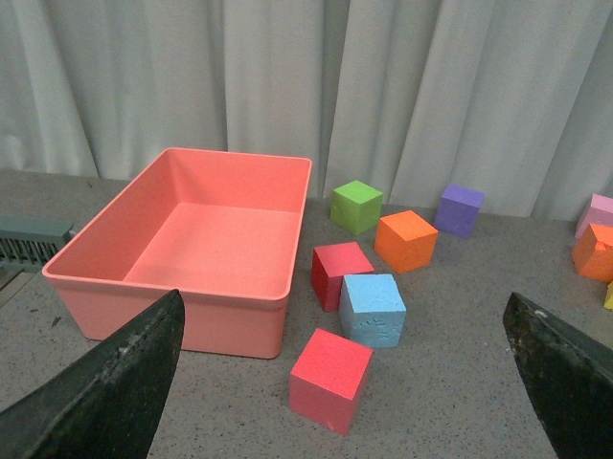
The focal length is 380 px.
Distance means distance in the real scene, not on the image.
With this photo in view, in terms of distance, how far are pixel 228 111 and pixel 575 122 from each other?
579 mm

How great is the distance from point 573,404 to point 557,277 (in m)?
0.59

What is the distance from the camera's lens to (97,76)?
66.2 cm

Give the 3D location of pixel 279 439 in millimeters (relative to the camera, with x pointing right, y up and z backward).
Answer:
(-24, -184, -342)

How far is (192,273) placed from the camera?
52.3 centimetres

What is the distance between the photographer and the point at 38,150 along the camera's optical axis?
2.480 feet

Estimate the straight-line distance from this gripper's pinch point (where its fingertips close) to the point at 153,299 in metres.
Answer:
0.30

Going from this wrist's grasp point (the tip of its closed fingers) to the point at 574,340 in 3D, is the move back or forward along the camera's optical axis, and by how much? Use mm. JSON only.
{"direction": "back", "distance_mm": 24}

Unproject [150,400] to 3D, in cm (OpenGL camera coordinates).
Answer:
(-3.4, -3.6, -8.2)

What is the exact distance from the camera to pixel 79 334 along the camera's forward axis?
1.407 feet

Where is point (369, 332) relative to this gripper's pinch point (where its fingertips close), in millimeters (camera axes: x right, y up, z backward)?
(59, -88, -317)

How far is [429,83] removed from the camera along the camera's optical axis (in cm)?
58.0

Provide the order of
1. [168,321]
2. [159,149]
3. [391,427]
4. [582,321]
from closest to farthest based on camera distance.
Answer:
[168,321] → [391,427] → [582,321] → [159,149]

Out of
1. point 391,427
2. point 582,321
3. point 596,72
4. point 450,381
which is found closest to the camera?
point 391,427

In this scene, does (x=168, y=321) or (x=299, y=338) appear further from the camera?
(x=299, y=338)

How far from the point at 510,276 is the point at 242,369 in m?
0.41

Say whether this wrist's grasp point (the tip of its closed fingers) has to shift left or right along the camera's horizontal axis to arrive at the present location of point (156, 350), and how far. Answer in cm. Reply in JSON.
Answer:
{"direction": "left", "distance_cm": 4.3}

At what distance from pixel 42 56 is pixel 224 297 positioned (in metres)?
0.58

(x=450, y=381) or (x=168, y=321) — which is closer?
(x=168, y=321)

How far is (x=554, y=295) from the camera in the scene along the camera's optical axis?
533 millimetres

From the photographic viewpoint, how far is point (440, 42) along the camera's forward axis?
1.794 ft

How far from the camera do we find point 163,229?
1.997 ft

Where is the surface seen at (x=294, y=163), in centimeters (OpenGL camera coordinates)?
(-1.9, 11.7, -62.2)

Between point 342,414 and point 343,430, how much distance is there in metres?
0.02

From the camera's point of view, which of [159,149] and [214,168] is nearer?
[214,168]

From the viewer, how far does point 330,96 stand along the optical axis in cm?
63.7

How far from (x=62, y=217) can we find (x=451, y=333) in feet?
2.06
